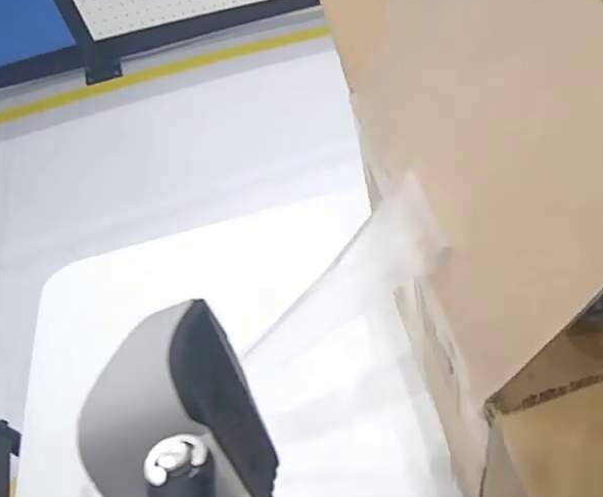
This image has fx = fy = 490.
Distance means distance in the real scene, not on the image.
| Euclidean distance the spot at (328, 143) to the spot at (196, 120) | 54 centimetres. |
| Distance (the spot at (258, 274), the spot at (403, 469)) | 23 centimetres. |
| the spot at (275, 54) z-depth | 222 centimetres. |
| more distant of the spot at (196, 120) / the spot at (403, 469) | The spot at (196, 120). |
